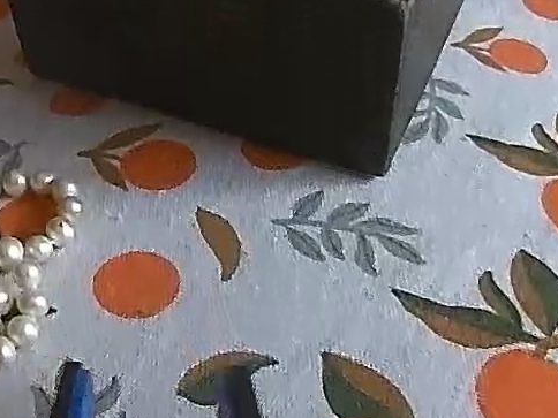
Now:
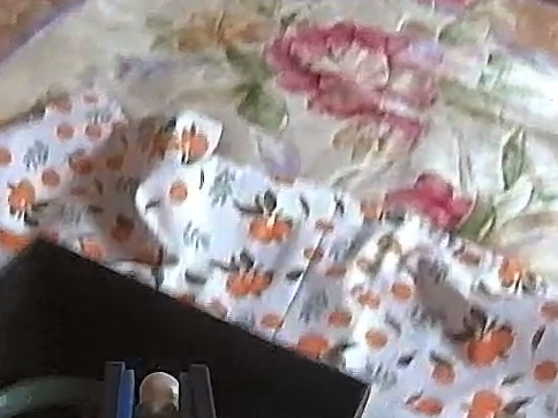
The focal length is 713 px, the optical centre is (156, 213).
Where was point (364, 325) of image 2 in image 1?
hidden
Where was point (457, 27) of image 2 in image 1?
out of view
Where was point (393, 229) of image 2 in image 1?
hidden
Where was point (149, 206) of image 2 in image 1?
out of view
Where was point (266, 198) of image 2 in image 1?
out of view
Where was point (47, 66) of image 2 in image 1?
out of view
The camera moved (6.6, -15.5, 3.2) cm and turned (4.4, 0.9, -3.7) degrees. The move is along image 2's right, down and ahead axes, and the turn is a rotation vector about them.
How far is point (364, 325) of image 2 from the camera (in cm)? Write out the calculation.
Match in image 1: hidden, so can't triangulate
Depth by eye ≈ 62.1 cm
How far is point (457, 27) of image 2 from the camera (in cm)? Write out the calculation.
Match in image 1: out of view, so can't triangulate
Depth by eye ≈ 106.7 cm
